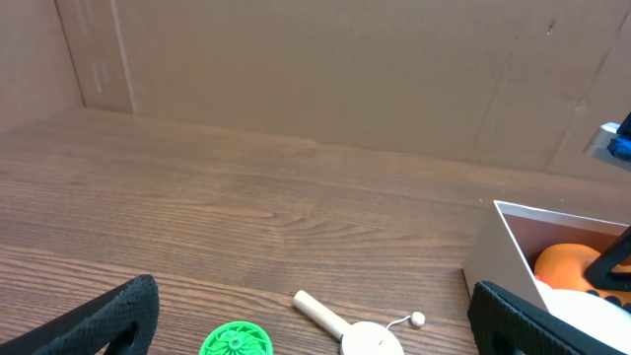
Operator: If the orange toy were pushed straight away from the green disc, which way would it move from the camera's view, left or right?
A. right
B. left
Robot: A
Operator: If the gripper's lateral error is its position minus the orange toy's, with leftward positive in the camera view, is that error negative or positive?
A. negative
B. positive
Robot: B
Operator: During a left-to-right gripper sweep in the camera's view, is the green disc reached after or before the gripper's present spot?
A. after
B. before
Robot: B
